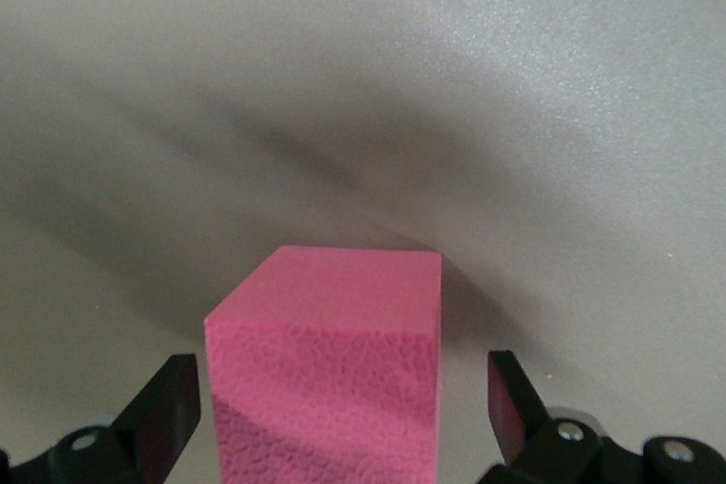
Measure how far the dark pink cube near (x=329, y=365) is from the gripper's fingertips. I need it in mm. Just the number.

44

